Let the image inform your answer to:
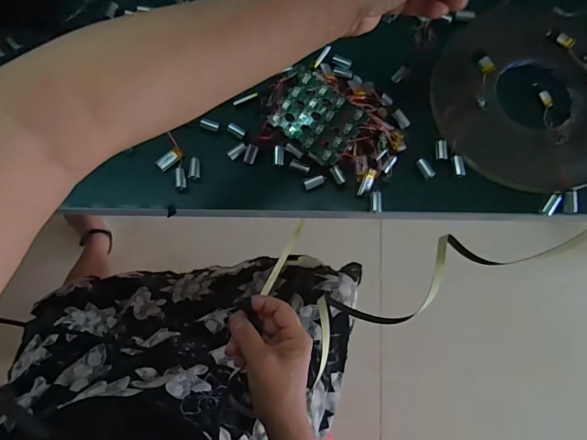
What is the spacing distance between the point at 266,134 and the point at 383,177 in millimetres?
115

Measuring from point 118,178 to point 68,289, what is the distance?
0.414 metres

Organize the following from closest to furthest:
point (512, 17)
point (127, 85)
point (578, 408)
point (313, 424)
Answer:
point (127, 85) → point (512, 17) → point (313, 424) → point (578, 408)

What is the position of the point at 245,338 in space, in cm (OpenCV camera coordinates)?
(-4.2, 10.4, 36.7)

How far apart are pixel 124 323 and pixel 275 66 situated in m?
0.519

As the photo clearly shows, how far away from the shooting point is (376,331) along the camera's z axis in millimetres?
1063

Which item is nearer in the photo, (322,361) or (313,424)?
(322,361)

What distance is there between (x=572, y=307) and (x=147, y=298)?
117.4 centimetres

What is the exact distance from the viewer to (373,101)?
39.4cm

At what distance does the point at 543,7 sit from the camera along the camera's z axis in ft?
1.426

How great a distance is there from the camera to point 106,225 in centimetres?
104.1

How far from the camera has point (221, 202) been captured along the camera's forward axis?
1.301 ft

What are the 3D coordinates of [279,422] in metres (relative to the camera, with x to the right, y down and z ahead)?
(-0.012, 0.167, 0.346)

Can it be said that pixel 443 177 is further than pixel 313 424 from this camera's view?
No

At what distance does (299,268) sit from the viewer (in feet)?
2.263

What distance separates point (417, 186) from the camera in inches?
15.53

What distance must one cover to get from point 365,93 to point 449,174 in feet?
0.358

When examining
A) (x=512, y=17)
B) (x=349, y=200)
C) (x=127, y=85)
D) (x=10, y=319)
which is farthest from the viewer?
(x=10, y=319)

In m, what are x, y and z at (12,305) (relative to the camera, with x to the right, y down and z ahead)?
(-0.435, 0.132, 0.644)

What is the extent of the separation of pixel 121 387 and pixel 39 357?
0.200 meters

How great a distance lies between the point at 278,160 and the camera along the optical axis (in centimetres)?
39.1

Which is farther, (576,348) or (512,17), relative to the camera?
(576,348)

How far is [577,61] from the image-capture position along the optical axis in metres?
0.406
